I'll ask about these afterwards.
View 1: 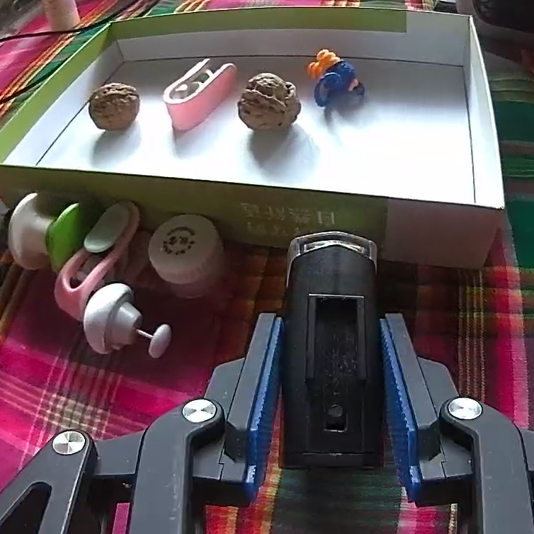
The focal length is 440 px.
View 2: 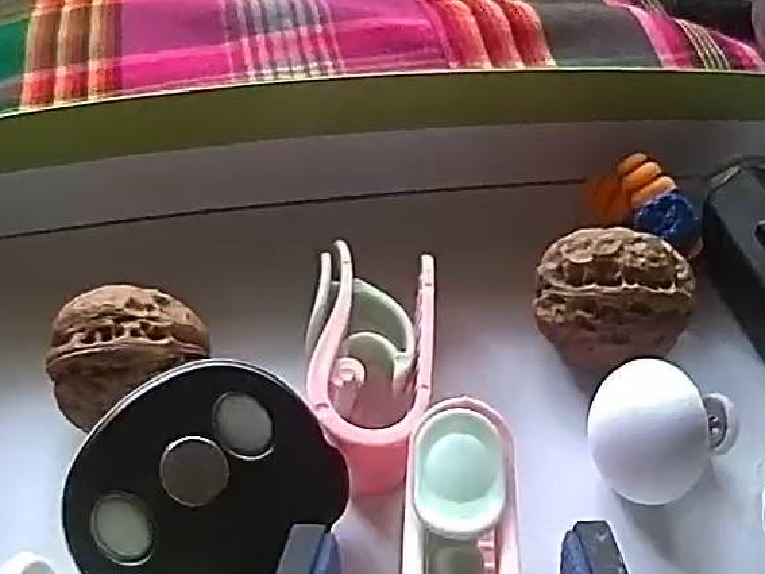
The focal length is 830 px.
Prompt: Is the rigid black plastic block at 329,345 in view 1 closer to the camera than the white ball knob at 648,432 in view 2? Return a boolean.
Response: True

